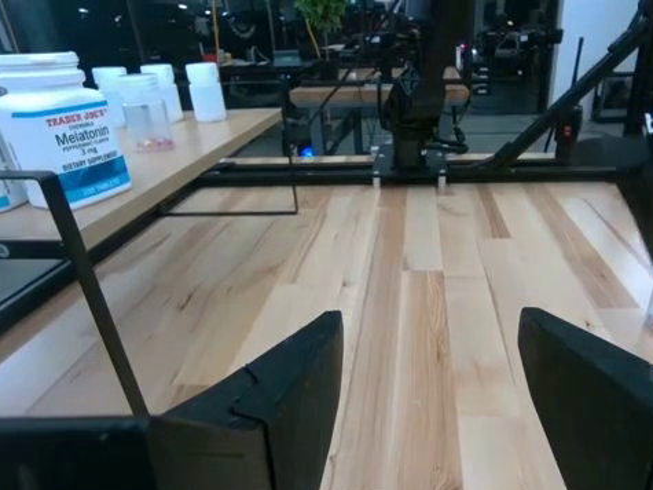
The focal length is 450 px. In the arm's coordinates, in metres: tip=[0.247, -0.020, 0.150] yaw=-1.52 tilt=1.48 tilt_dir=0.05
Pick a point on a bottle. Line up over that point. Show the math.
Bottle: pixel (50, 114)
Where the gripper would land: below the picture
Error right in the picture ≈ -0.196 m
Error up in the picture ≈ 0.159 m
Picture right, in the arm's axes = (cos(yaw), sin(yaw)) = (cos(-1.52), sin(-1.52)) = (0.051, -0.999)
Picture up, in the arm's axes = (-sin(yaw), cos(yaw)) = (0.999, 0.051)
Move = error right × picture right + error up × picture up = -0.196 × (0.051, -0.999) + 0.159 × (0.999, 0.051) = (0.149, 0.204) m
New position = tip + move = (0.247, -0.020) + (0.149, 0.204) = (0.396, 0.184) m
Length of the move = √(0.149² + 0.204²) = 0.253 m
Lined up before moving (within 0.02 m)? 0.253 ≥ 0.02, so no
